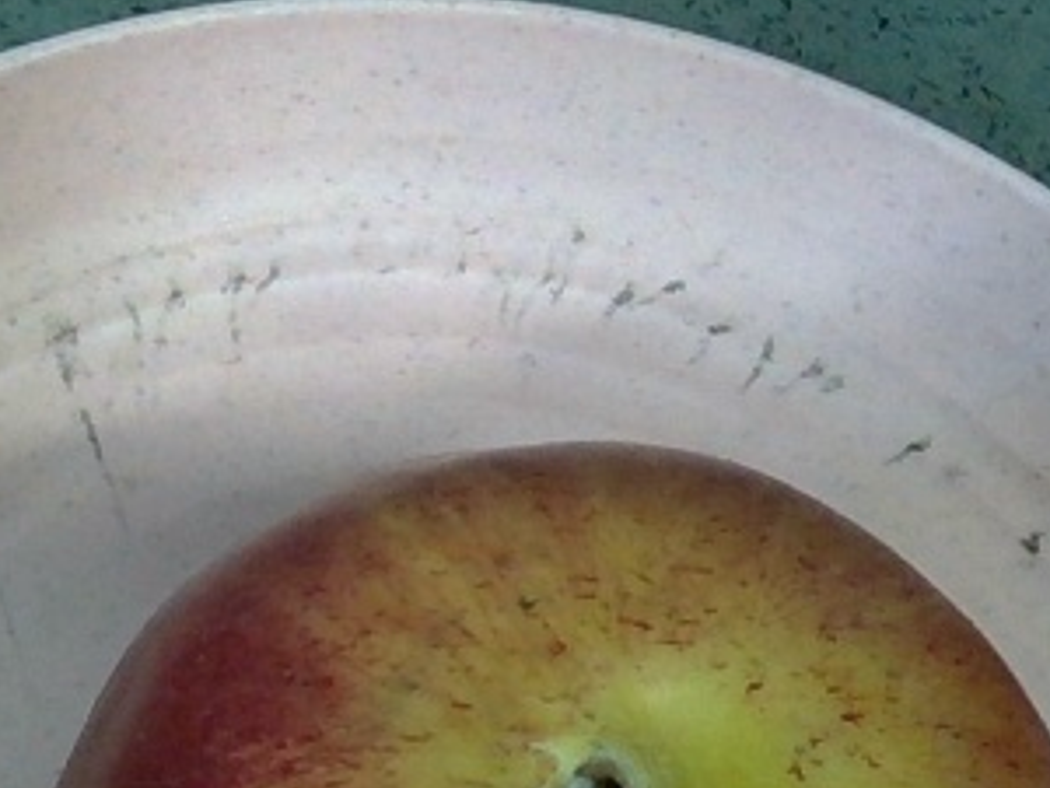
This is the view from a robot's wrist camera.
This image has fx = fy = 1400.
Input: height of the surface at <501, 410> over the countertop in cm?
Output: Roughly 0.0 centimeters
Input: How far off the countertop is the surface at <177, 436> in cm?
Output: Roughly 0.0 centimeters
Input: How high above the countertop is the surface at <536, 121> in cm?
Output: Roughly 1.9 centimeters
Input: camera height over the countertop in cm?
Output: Roughly 14.1 centimeters
